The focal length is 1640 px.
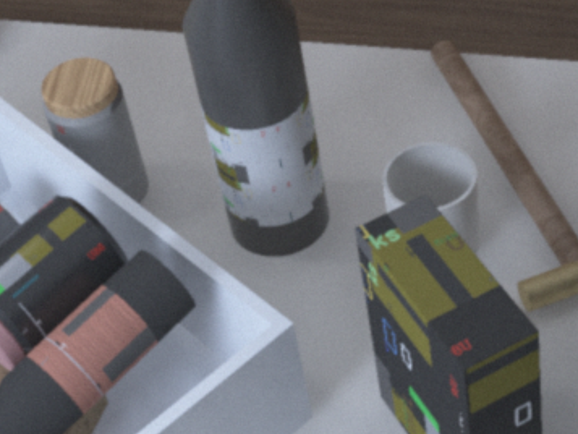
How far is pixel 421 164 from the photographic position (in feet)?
4.559

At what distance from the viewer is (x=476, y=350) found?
1.070 meters

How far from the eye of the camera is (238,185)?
4.467 ft

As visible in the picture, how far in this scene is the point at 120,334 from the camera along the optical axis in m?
1.212

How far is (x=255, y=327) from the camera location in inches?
49.16

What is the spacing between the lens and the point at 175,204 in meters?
1.477

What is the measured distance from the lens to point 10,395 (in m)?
1.195

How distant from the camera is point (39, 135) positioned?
54.48 inches

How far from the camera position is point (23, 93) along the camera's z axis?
1602 millimetres

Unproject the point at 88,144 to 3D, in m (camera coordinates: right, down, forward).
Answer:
(-0.168, -0.061, 1.401)

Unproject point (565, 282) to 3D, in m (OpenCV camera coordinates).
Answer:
(0.226, 0.054, 1.328)
